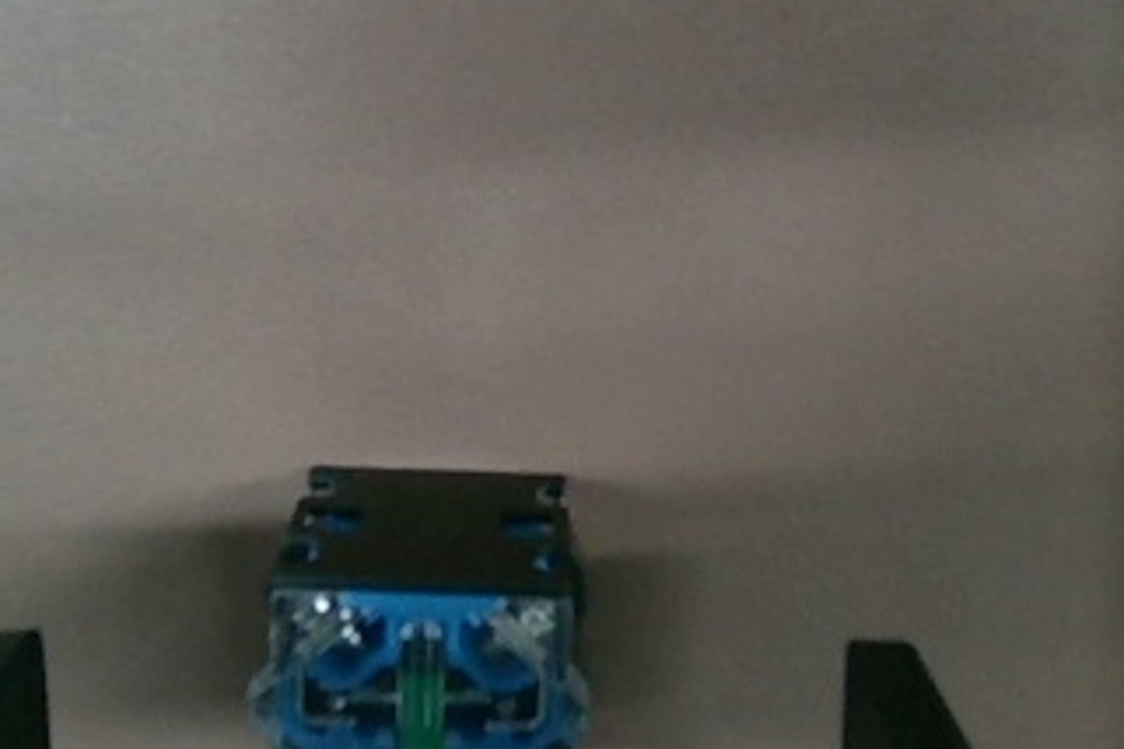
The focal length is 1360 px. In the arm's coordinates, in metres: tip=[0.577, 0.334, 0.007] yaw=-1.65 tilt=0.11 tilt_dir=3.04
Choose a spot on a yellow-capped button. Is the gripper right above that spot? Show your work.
Yellow-capped button: at (421, 719)
Going straight down, the gripper lands at: (462, 673)
Gap right in the image ~ -0.004 m
Gap up in the image ~ 0.007 m, after correcting for the viewing angle (in raw pixels, the point is below the landing spot)
Image right, in the arm's axes = (cos(yaw), sin(yaw)) = (cos(-1.65), sin(-1.65)) = (-0.079, -0.997)
Image up, in the arm's axes = (-sin(yaw), cos(yaw)) = (0.997, -0.079)
Move = gap right * image right + gap up * image up = -0.004 * (-0.079, -0.997) + 0.007 * (0.997, -0.079) = (0.007, 0.003) m
Target = tip + move = (0.577, 0.334) + (0.007, 0.003) = (0.584, 0.337) m
Length of the move = sqrt(0.007**2 + 0.003**2) = 0.008 m
Lined up (within 0.02 m)? 0.008 < 0.02, so yes
